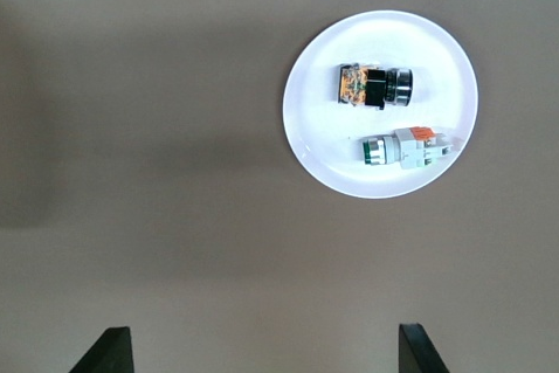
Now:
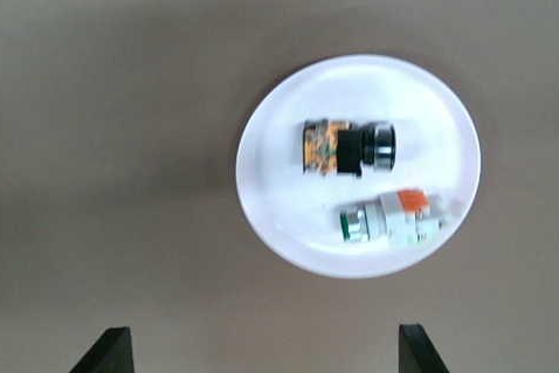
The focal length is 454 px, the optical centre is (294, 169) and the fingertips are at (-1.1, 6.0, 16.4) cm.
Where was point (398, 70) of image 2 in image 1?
[418, 27]
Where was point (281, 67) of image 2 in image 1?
[324, 19]
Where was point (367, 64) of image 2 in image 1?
[394, 20]
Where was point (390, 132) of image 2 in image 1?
[408, 75]
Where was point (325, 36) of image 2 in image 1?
out of view
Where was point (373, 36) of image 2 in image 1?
out of view
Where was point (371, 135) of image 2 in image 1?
[394, 76]
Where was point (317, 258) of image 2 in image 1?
[341, 181]
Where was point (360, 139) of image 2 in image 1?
[384, 79]
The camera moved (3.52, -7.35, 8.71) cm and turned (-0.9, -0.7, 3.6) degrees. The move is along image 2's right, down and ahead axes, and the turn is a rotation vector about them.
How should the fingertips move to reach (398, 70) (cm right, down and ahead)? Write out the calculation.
In image 1: (418, 27)
Lens distortion: small
With the camera's turn undone = (418, 27) rotated by (0.9, 0.7, -3.6) degrees = (415, 11)
Disparity in y = 11 - 70 = -59 px
Pixels from centre = 11 - 169 = -158 px
Depth = (focal length × move down - pixels from centre × move ahead) / disparity = (454 × (-7.35) - (-158) × 8.71) / (-59) = (-3336.9 - (-1376.18)) / (-59) = -1960.72 / (-59) = 33.2 cm
Right of the camera = (x - centre x) × depth / focal length = (398 - 294) × 33.2 / 454 = 7.6 cm
Down from the camera = (y - centre y) × depth / focal length = (70 - 169) × 33.2 / 454 = -7.2 cm
Offset = (right, down, depth) - fingertips = (7.6, -7.2, 33.2) - (-1.1, 6.0, 16.4) = (8.7, -13.2, 16.8) cm
If I closed now, would that point be between the fingertips? no
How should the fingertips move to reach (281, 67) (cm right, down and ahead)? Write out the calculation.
In image 1: (324, 19)
Lens distortion: small
With the camera's turn undone = (324, 19) rotated by (0.9, 0.7, -3.6) degrees = (320, 9)
Disparity in y = 9 - 67 = -58 px
Pixels from centre = 9 - 169 = -160 px
Depth = (focal length × move down - pixels from centre × move ahead) / disparity = (454 × (-7.35) - (-160) × 8.71) / (-58) = (-3336.9 - (-1393.6)) / (-58) = -1943.3 / (-58) = 33.5 cm
Right of the camera = (x - centre x) × depth / focal length = (281 - 294) × 33.5 / 454 = -1.0 cm
Down from the camera = (y - centre y) × depth / focal length = (67 - 169) × 33.5 / 454 = -7.5 cm
Offset = (right, down, depth) - fingertips = (-1.0, -7.5, 33.5) - (-1.1, 6.0, 16.4) = (0.1, -13.5, 17.1) cm
If I closed now, would that point be between the fingertips? no
